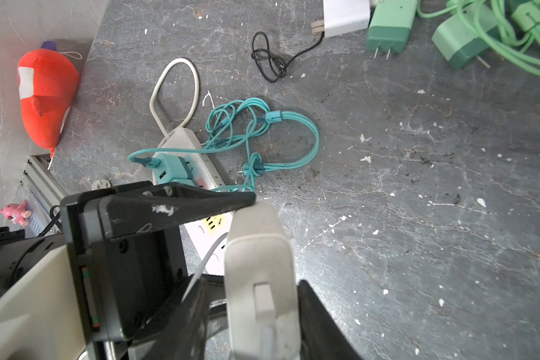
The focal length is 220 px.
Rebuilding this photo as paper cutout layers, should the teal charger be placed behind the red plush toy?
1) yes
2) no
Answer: 2)
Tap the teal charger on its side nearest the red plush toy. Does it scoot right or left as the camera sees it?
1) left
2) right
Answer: 2)
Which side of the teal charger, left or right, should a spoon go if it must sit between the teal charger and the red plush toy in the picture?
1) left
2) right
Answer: 1)
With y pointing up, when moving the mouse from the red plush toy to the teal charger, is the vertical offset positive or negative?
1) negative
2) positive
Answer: 1)
